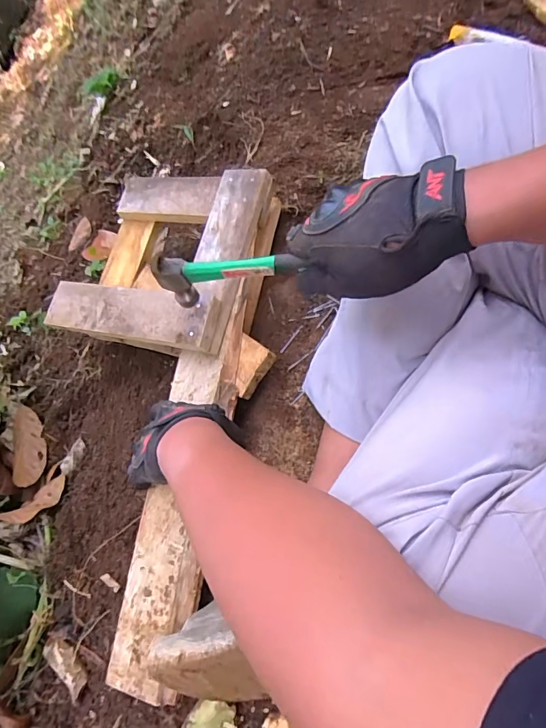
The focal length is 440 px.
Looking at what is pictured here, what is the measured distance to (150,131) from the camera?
0.971 m

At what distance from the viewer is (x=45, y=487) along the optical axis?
603 mm

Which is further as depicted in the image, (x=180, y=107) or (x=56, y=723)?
(x=180, y=107)

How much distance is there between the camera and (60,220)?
3.478 feet

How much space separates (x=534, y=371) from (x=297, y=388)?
0.261 meters

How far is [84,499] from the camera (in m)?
0.581

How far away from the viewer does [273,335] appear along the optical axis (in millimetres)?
569

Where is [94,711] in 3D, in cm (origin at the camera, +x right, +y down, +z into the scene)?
(-20.4, 39.7, 50.1)

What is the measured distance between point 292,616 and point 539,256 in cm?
32.9

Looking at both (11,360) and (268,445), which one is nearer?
(268,445)

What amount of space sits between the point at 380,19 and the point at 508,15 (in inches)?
7.68

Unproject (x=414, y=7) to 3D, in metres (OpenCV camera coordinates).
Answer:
(0.229, -0.577, 0.709)

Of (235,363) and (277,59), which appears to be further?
(277,59)

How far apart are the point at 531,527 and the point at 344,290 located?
0.203m

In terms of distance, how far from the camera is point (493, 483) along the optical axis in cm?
28.2

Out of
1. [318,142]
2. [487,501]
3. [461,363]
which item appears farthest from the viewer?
[318,142]

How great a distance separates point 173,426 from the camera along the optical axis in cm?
38.1

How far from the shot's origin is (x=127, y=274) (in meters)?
0.631

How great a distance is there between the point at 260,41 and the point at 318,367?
626mm

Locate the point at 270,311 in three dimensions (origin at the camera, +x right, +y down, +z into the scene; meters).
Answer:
(-0.003, -0.069, 0.576)

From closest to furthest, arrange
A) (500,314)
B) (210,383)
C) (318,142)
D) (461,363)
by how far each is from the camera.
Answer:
(461,363), (500,314), (210,383), (318,142)

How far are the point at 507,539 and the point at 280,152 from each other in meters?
0.604

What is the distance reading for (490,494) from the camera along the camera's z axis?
0.278m
